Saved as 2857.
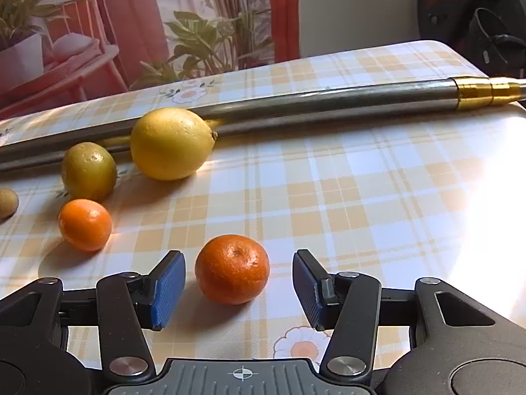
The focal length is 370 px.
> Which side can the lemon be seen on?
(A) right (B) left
B
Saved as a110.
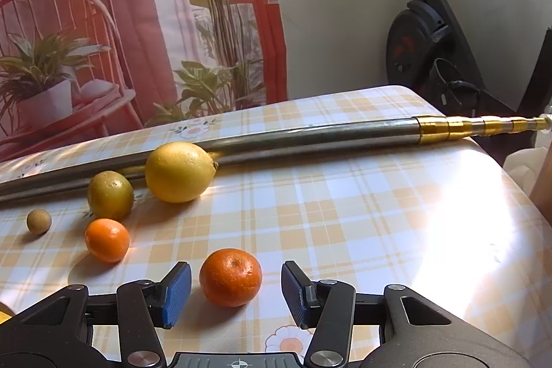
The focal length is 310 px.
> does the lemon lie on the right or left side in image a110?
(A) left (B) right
A
